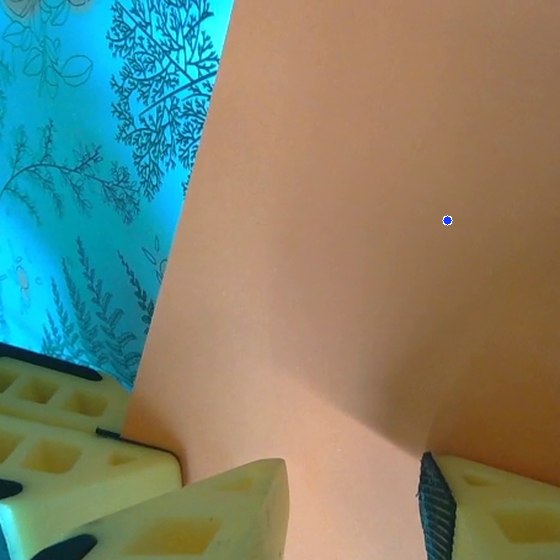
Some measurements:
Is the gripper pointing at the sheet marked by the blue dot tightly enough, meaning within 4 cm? No
